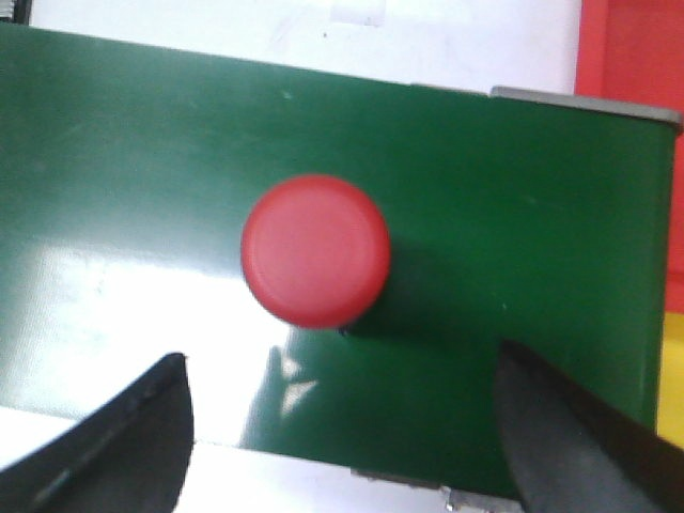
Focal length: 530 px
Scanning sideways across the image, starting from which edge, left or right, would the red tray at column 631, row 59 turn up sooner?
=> right
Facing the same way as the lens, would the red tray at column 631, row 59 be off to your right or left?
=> right
